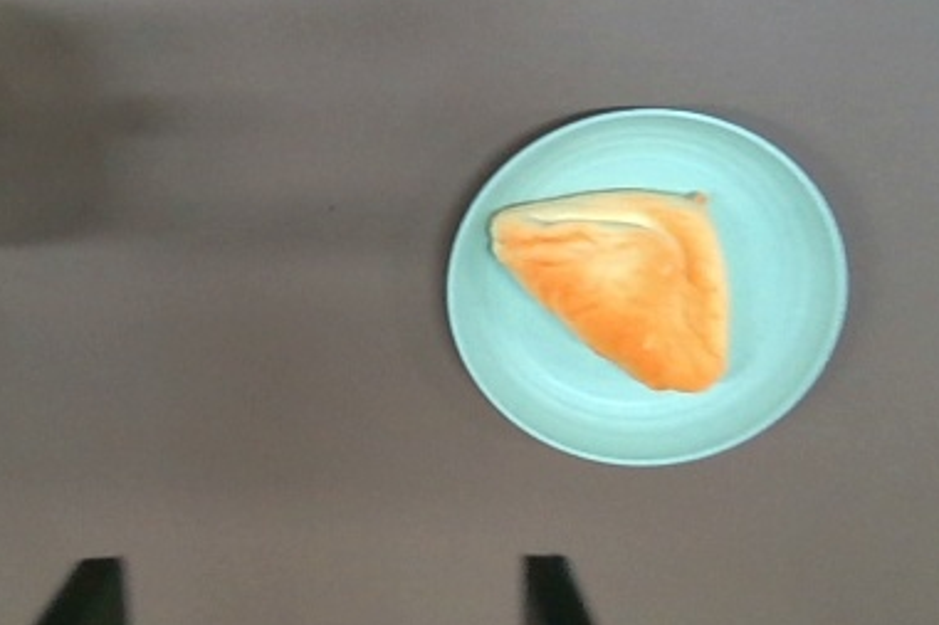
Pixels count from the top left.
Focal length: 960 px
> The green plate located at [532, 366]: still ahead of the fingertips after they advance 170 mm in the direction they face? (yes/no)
Yes.
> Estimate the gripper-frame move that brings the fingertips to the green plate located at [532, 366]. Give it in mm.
85 mm right, 60 mm down and 362 mm forward.
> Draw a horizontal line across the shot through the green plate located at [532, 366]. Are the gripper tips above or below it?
Below.
